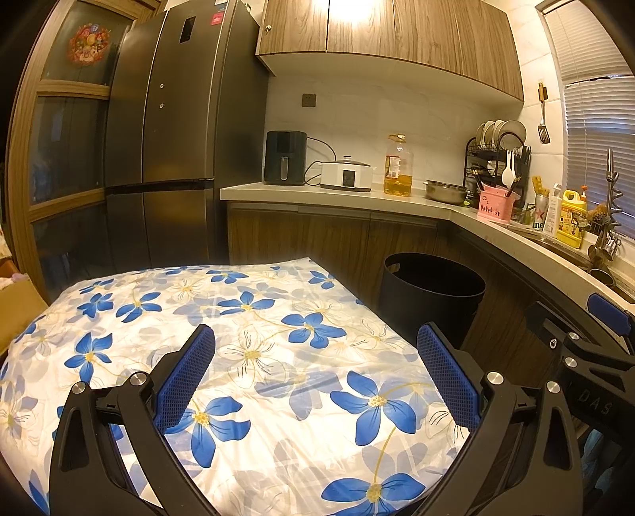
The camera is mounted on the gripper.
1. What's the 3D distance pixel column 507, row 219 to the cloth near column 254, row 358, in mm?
~1033 mm
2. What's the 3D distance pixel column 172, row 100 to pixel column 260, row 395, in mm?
~1082 mm
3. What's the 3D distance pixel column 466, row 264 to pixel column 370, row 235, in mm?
~407 mm
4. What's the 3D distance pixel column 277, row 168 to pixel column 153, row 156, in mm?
~623 mm
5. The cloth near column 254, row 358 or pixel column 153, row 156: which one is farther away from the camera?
pixel column 153, row 156
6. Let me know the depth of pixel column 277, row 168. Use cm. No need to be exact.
~119 cm
